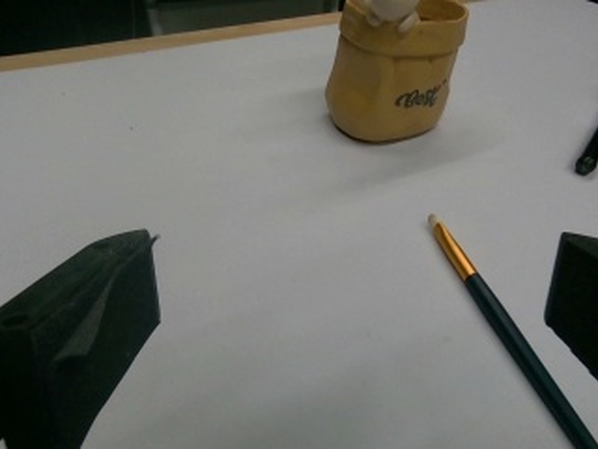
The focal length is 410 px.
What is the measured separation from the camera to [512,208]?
0.744 ft

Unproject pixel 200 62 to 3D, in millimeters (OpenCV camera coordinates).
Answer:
(-88, -145, 367)

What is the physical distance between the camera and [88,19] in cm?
146.6

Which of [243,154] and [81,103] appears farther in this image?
[81,103]

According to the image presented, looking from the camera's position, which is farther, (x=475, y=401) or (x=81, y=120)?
(x=81, y=120)

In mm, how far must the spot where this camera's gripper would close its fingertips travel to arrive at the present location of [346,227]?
101

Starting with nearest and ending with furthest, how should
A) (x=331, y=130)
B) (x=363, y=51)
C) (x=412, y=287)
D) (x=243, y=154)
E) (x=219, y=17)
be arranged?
(x=412, y=287) < (x=363, y=51) < (x=243, y=154) < (x=331, y=130) < (x=219, y=17)

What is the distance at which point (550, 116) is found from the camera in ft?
1.011

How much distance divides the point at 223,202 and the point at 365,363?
0.383ft

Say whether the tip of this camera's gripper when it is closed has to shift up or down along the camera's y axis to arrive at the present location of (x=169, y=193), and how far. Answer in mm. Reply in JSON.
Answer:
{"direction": "up", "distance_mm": 25}

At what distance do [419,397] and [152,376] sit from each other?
0.099 m

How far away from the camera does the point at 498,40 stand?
1.418ft

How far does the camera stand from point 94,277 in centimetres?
7.0

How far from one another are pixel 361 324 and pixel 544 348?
0.248 ft

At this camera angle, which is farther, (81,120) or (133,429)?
(81,120)

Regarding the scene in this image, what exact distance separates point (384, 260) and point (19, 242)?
0.177 metres

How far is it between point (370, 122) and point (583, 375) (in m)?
0.176

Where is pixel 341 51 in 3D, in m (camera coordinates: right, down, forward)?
(0.027, -0.111, 0.260)

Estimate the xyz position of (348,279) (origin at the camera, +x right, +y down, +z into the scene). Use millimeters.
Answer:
(23, 26, 188)

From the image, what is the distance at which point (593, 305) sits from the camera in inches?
3.08

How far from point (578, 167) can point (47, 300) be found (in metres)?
0.289

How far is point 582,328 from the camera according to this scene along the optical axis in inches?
3.20

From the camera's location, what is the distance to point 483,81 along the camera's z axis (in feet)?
1.158

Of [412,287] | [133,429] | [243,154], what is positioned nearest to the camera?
[133,429]

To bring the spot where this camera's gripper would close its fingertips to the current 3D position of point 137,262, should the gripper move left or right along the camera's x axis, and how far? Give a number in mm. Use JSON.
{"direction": "left", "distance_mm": 46}

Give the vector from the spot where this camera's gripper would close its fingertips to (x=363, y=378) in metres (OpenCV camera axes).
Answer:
(0.011, 0.051, 0.039)

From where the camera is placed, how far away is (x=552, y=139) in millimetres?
283
